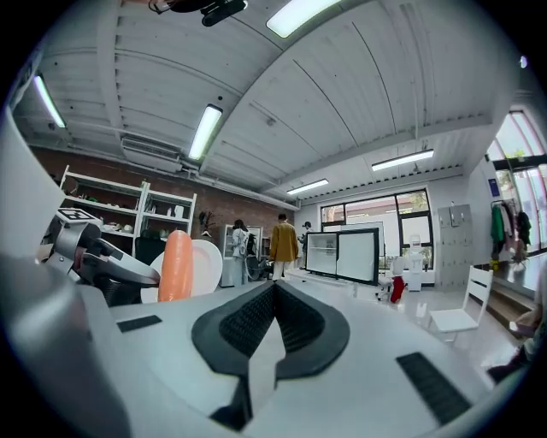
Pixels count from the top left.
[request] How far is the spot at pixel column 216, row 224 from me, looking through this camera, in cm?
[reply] Roughly 328.4 cm
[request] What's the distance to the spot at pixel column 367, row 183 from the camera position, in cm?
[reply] Roughly 331.0 cm
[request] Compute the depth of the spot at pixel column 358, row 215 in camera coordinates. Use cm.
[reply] Roughly 379.9 cm
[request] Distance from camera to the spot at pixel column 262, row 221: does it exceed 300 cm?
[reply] Yes
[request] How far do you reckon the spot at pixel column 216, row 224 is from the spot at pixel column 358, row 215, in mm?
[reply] Roughly 4333 mm
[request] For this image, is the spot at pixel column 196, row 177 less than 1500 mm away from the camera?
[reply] No
